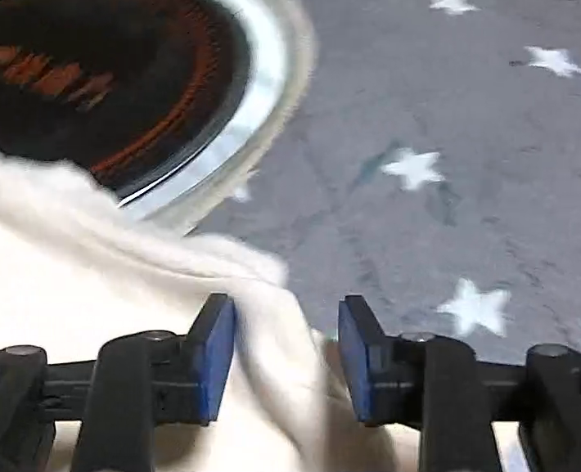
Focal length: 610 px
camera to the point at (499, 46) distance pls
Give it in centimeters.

30.1 cm.

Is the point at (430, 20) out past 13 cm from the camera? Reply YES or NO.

YES.

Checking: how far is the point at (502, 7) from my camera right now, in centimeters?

32.9 cm.

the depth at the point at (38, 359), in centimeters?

8.6 cm.

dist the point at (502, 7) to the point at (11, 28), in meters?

0.300 m.

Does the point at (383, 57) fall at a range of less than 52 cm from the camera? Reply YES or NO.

YES.

